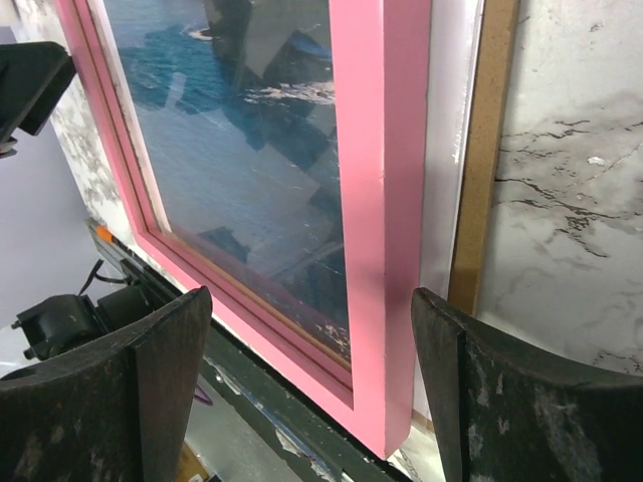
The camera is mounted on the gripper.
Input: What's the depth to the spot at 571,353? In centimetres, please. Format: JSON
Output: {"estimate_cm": 12.7}
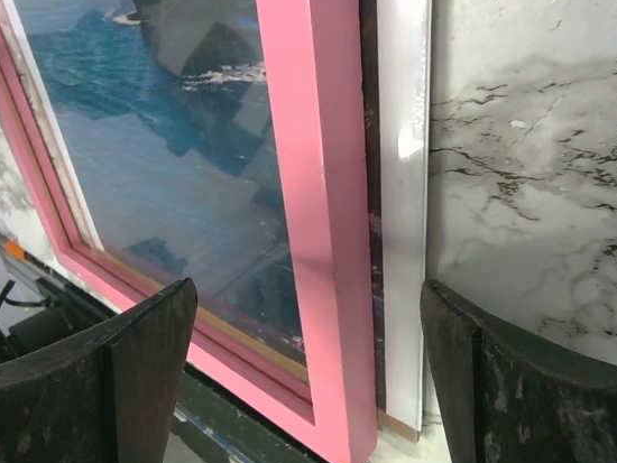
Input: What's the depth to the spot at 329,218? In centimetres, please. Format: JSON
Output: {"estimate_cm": 14.0}
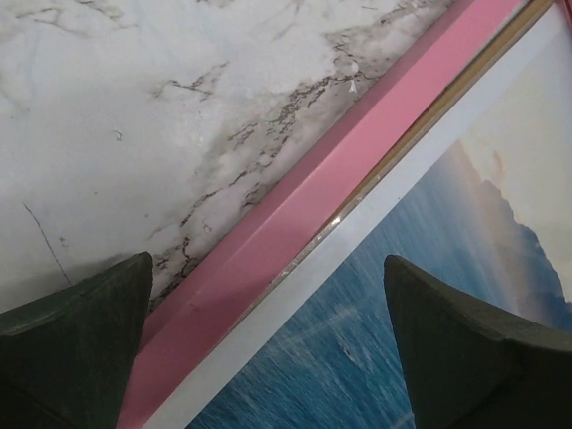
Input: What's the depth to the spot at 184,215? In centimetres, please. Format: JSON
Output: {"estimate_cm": 15.8}
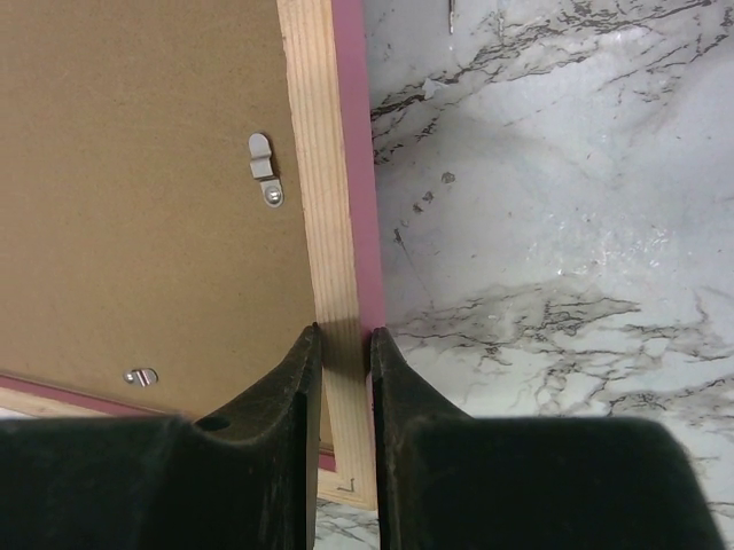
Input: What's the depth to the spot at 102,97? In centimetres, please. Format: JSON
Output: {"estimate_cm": 16.2}
